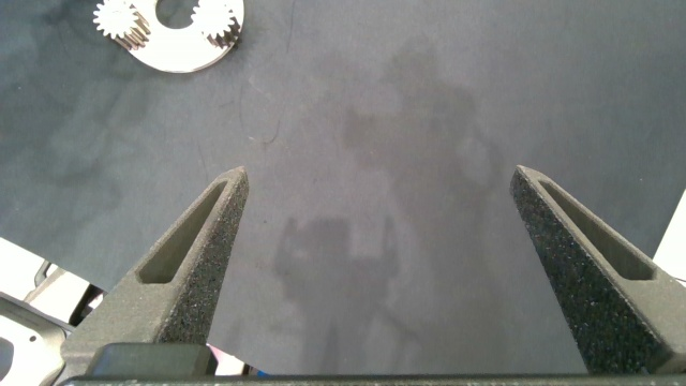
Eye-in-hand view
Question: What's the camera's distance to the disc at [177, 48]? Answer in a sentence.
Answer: The disc at [177, 48] lies at roughly 36.9 cm from the camera.

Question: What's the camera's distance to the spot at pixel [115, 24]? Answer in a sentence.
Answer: The spot at pixel [115, 24] lies at roughly 34.5 cm from the camera.

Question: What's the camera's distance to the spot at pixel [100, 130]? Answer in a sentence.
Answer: The spot at pixel [100, 130] lies at roughly 36.9 cm from the camera.

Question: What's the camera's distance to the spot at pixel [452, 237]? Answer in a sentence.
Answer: The spot at pixel [452, 237] lies at roughly 38.7 cm from the camera.

